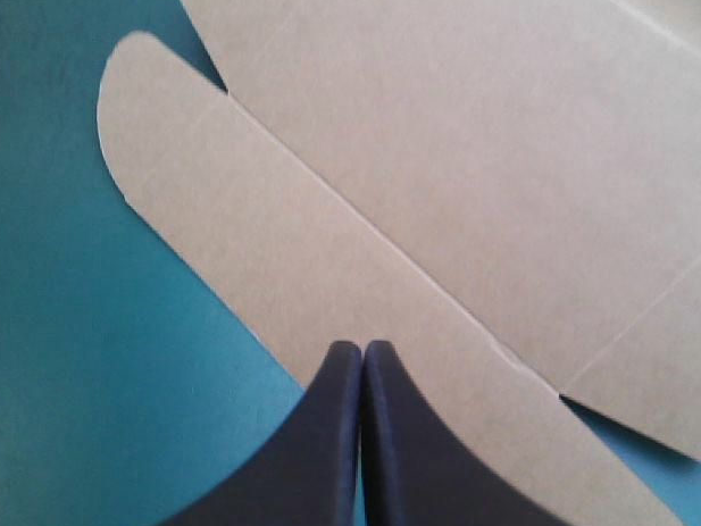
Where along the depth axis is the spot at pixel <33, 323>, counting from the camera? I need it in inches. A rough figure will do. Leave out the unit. 14
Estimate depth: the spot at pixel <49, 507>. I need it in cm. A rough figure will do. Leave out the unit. 32
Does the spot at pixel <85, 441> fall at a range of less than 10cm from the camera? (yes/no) no
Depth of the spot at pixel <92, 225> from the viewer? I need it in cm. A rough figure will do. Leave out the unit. 36
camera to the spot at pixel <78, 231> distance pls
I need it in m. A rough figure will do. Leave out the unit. 0.36
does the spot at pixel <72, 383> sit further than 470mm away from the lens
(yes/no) no
